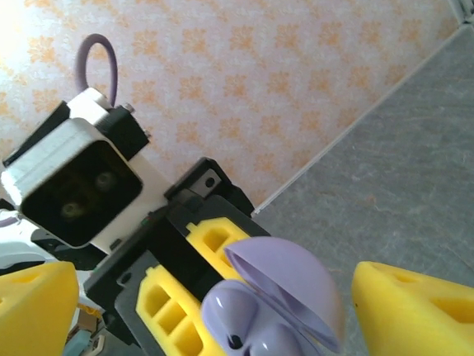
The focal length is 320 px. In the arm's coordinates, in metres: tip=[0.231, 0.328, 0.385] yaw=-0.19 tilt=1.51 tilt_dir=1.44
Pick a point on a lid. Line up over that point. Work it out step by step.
Lid: pixel (293, 277)
Going straight down, the gripper lands at: (256, 308)
Offset right in the picture: about 0.017 m
Offset up in the picture: about -0.001 m
Picture right, in the arm's axes = (cos(yaw), sin(yaw)) = (cos(-0.19), sin(-0.19)) = (0.982, -0.189)
Picture up, in the arm's axes = (-sin(yaw), cos(yaw)) = (0.189, 0.982)
Move = offset right * picture right + offset up * picture up = 0.017 * (0.982, -0.189) + (-0.001) * (0.189, 0.982) = (0.017, -0.004) m
Goal = tip + move = (0.231, 0.328) + (0.017, -0.004) = (0.248, 0.324) m
Distance to move = sqrt(0.017^2 + (-0.004)^2) = 0.017 m
Lined up before the move (within 0.02 m)? 0.017 < 0.02, so yes
